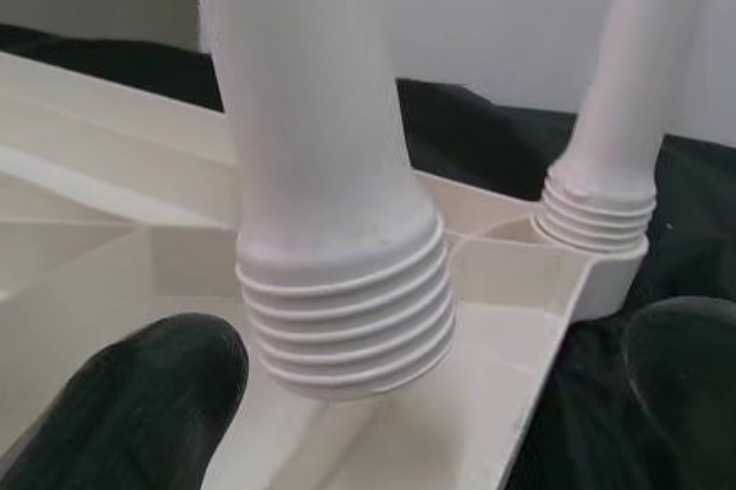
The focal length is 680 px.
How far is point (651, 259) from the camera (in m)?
0.303
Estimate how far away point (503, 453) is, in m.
0.202
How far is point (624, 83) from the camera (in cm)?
24.7
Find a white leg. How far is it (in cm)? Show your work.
Pixel: (597, 202)
Edges: (602, 42), (686, 66)
Apparent size = sqrt((686 - 602)**2 + (66 - 42)**2) = 87 px
Physical size ~ 3.1 cm
Depth = focal length * physical size / apparent size = 680 * 3.1 / 87 = 24.2 cm
